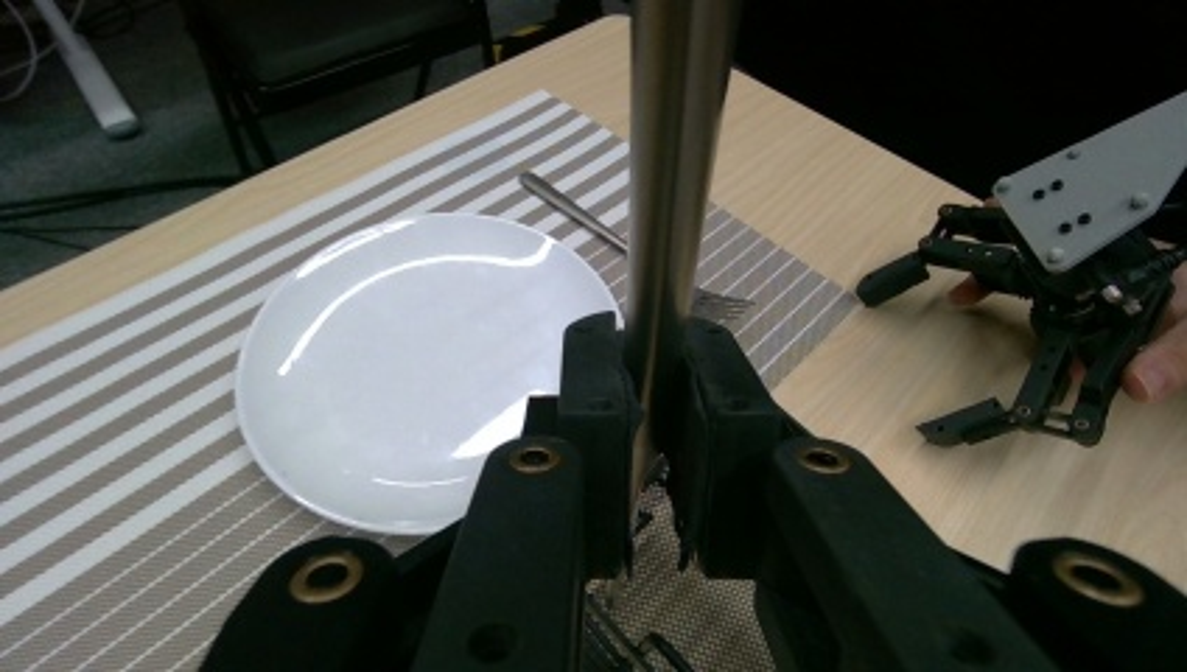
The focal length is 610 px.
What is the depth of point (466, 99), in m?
0.483
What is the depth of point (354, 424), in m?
0.307
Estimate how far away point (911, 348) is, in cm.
36.3
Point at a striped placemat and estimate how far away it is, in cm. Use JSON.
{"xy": [146, 519], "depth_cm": 27.8}
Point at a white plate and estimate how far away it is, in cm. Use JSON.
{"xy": [401, 351], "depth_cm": 33.4}
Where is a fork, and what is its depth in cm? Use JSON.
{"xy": [726, 306], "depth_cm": 37.2}
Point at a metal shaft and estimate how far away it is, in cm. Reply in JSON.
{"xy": [681, 29], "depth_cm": 5.4}
